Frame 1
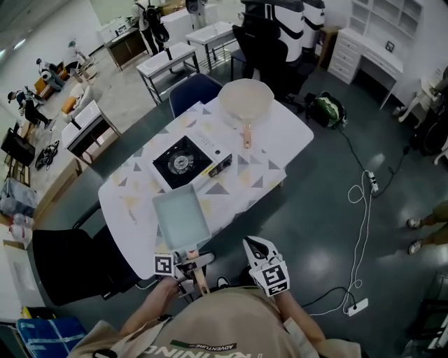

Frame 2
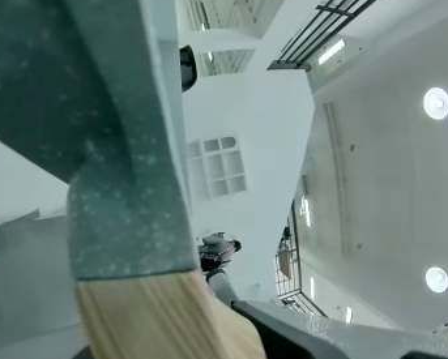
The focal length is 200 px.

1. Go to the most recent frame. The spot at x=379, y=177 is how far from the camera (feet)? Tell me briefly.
Depth: 13.1 feet.
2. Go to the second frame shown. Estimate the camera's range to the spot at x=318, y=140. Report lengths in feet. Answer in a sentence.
I'd estimate 19.2 feet.
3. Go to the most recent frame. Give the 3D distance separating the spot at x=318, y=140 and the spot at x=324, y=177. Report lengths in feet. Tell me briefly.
Around 3.9 feet, point to point.
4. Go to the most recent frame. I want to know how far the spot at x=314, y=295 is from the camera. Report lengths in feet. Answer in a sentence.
It's roughly 19.4 feet from the lens.
